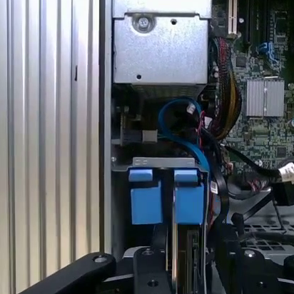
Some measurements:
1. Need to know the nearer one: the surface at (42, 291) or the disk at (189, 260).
surface at (42, 291)
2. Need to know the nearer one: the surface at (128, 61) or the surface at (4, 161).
surface at (128, 61)
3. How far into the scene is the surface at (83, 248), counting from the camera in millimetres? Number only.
373
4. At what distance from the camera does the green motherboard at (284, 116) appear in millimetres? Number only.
323
